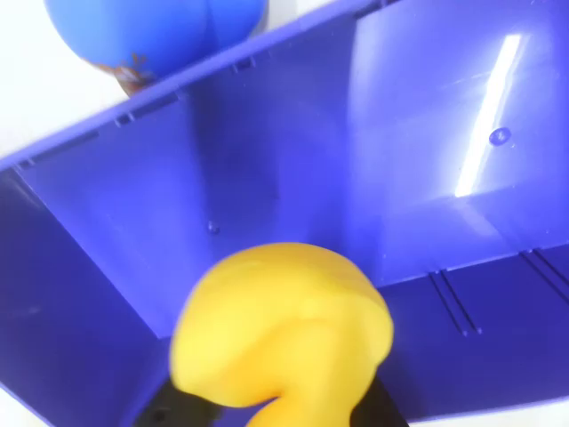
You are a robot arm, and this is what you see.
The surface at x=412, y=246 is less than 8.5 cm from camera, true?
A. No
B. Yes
A

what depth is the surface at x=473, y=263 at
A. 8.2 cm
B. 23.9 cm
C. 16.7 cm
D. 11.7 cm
D

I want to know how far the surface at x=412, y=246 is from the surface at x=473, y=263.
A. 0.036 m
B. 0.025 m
B

